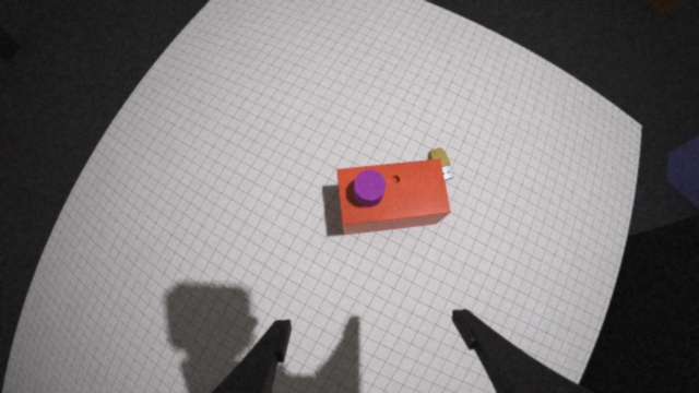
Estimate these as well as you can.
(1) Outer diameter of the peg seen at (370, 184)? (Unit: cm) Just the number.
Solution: 2.2
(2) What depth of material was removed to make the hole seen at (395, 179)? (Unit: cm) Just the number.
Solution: 0.5
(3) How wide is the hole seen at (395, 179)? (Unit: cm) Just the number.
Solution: 0.6
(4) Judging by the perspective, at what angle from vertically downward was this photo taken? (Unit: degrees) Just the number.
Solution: 15
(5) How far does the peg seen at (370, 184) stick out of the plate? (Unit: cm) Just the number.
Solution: 2.1
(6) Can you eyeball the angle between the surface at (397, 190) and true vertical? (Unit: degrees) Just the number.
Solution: 90
